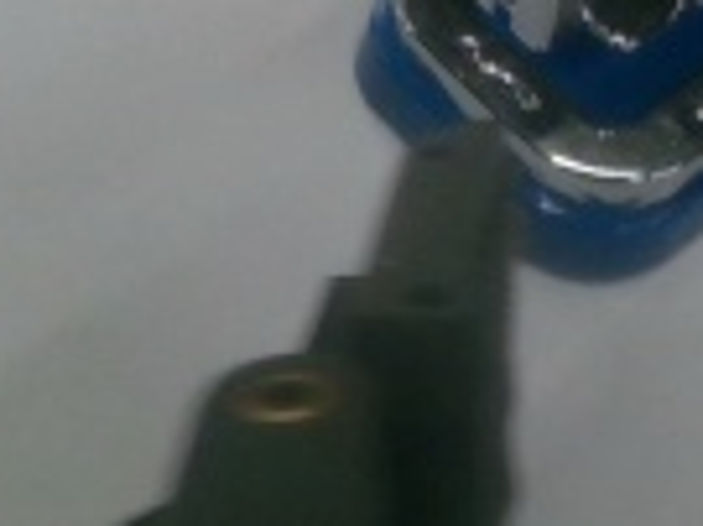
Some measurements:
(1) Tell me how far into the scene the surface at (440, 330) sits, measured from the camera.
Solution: Around 7.7 centimetres.
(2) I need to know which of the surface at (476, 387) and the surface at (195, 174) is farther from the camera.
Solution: The surface at (195, 174).
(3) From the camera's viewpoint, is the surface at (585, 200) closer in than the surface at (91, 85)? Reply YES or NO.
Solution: YES.
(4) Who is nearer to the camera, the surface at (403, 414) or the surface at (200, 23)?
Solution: The surface at (403, 414).
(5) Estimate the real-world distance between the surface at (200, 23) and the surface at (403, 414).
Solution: Around 11.4 centimetres.
